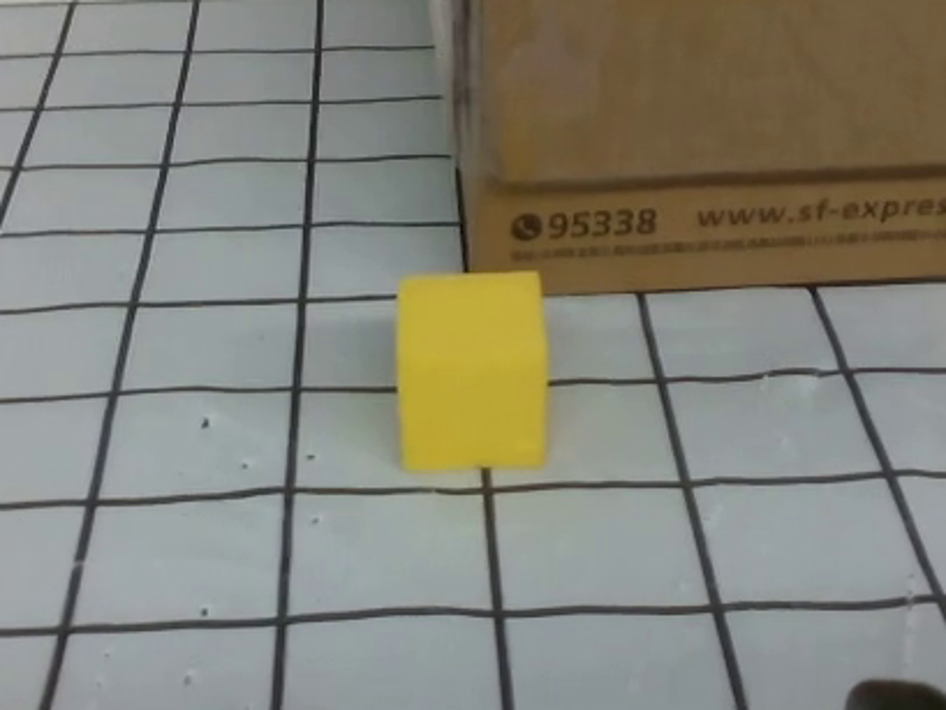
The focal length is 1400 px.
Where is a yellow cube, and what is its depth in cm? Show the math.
Location: (473, 341)
Edge pixels: (473, 276), (473, 468)
Size in pixels = 468 - 276 = 192 px
Actual size: about 4.8 cm
Distance = focal length * actual size / size in pixels = 1400 * 4.8 / 192 = 35.0 cm
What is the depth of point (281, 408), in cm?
37.3
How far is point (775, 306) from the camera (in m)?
0.400
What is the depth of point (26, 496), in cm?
34.9
